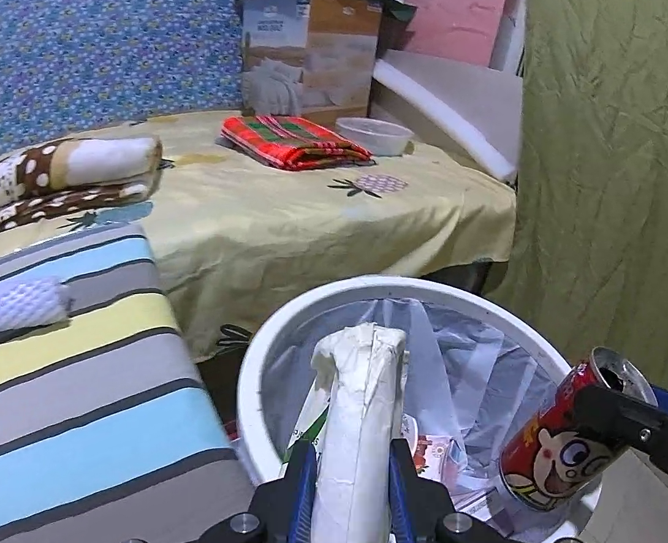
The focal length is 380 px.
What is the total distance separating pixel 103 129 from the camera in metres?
1.08

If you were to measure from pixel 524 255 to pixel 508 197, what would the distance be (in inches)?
6.56

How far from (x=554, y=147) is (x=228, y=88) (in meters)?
1.15

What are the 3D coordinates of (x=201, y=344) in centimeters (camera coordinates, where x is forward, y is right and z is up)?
(54.4, -20.3, -10.5)

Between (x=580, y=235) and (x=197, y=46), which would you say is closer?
(x=580, y=235)

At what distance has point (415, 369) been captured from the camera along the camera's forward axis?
327 mm

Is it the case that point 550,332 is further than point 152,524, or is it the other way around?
point 550,332

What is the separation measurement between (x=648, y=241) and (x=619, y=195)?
130 millimetres

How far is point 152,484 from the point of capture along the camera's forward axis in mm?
143

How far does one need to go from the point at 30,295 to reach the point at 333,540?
261 mm

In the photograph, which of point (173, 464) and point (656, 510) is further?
point (656, 510)

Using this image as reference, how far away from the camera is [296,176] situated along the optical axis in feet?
2.49

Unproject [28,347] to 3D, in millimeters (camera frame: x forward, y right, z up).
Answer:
(201, -219, -39)

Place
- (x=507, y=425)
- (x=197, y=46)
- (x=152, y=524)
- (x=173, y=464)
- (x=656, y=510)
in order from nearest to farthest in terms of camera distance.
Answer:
(x=152, y=524)
(x=173, y=464)
(x=507, y=425)
(x=656, y=510)
(x=197, y=46)

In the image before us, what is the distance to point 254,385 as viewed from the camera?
197mm

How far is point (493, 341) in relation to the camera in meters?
0.30

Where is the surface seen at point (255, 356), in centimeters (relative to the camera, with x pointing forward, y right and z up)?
(21.7, -4.7, -5.0)

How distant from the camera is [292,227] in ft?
1.92

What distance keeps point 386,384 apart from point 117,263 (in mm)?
283

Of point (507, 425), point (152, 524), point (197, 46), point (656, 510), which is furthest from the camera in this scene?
point (197, 46)

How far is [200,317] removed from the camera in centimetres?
53.2

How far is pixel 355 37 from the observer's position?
42.02 inches

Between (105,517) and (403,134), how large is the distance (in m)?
1.21
